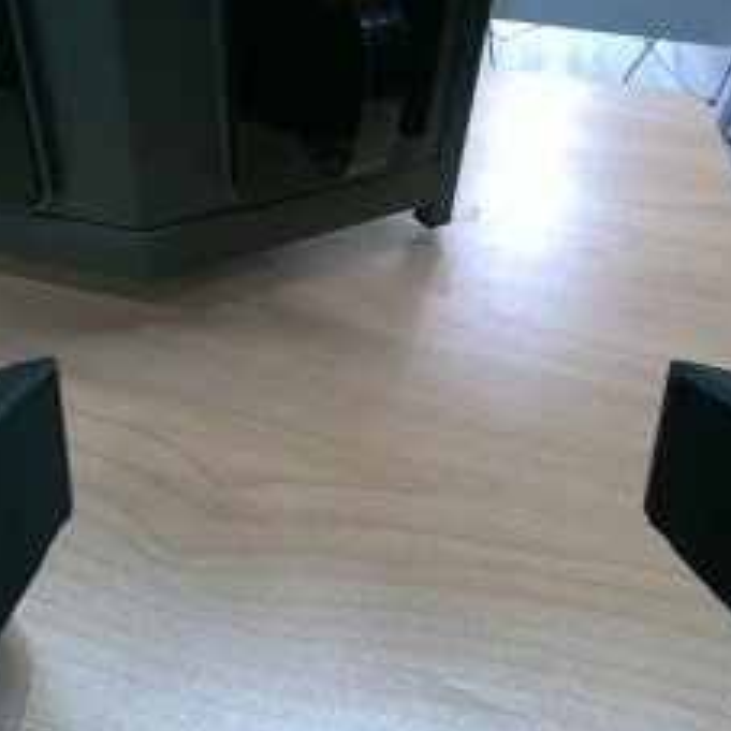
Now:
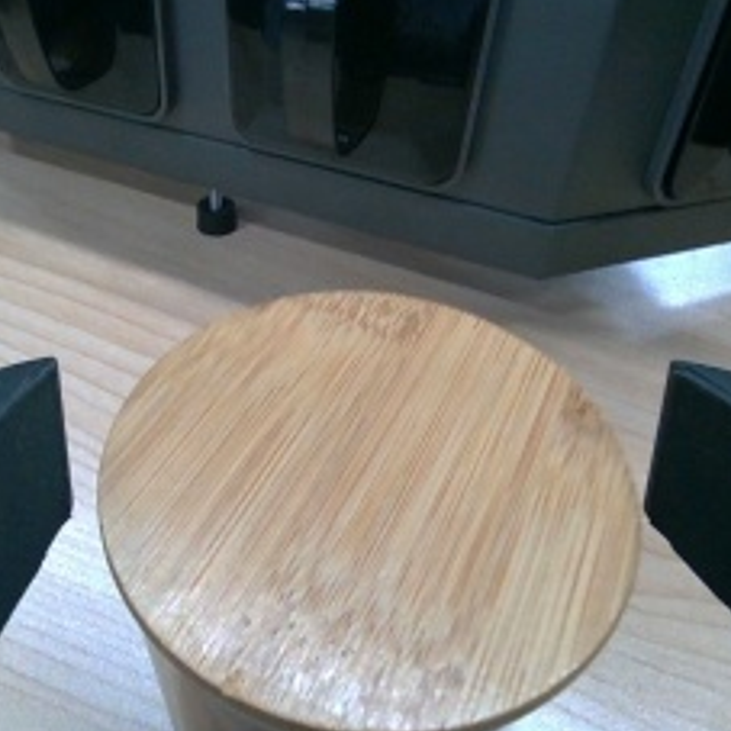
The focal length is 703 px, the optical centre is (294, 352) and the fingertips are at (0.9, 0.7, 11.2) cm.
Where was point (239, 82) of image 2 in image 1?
out of view
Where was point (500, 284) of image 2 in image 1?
[140, 291]
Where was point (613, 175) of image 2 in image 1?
[189, 181]
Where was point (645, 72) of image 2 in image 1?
[180, 79]
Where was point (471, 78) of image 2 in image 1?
[27, 106]
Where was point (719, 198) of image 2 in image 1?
[302, 192]
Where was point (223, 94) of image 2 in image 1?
out of view
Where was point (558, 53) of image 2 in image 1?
[90, 76]
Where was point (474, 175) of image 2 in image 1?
[65, 193]
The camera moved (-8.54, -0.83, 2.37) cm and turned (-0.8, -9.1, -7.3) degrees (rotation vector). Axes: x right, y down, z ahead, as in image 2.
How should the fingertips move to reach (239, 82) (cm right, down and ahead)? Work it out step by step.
In image 1: out of view, so can't triangulate
Depth by eye ≈ 22.9 cm
Right of the camera = (x - centre x) · depth / focal length = (239 - 294) · 22.9 / 703 = -1.8 cm
Down from the camera = (y - centre y) · depth / focal length = (82 - 352) · 22.9 / 703 = -8.8 cm
From the fingertips = (right, down, depth) - fingertips = (-1.8, -8.8, 22.9) - (0.9, 0.7, 11.2) = (-2.7, -9.5, 11.7) cm
If I closed now, would that point be between the fingertips? no
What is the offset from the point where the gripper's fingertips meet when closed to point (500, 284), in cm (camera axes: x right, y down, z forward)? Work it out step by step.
In image 1: (140, 291)
Lens distortion: small
Corrected for the turn = (140, 291) rotated by (0.8, 9.1, 7.3) degrees = (263, 271)
Disparity in x = 263 - 500 = -237 px
Pixels from centre = 263 - 294 = -31 px
Depth = (focal length · move right - pixels from centre · move ahead) / disparity = (703 · (-8.54) - (-31) · 2.37) / (-237) = (-6003.62 - (-73.47)) / (-237) = -5930.15 / (-237) = 25.0 cm
Right of the camera = (x - centre x) · depth / focal length = (500 - 294) · 25.0 / 703 = 7.3 cm
Down from the camera = (y - centre y) · depth / focal length = (284 - 352) · 25.0 / 703 = -2.4 cm
From the fingertips = (right, down, depth) - fingertips = (7.3, -2.4, 25.0) - (0.9, 0.7, 11.2) = (6.4, -3.1, 13.8) cm
If I closed now, would that point be between the fingertips? no
